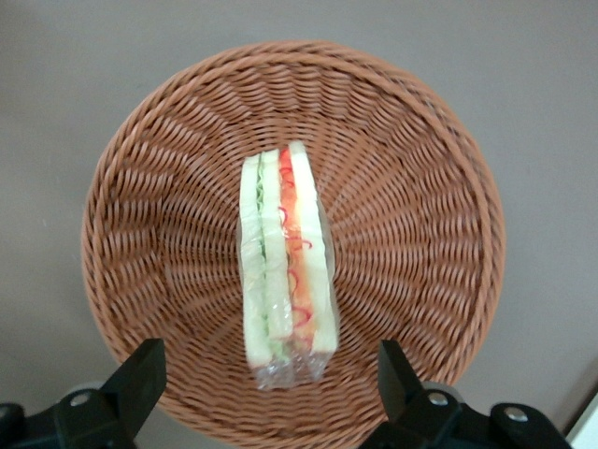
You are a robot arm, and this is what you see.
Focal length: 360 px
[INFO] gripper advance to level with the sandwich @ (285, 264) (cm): 4.4
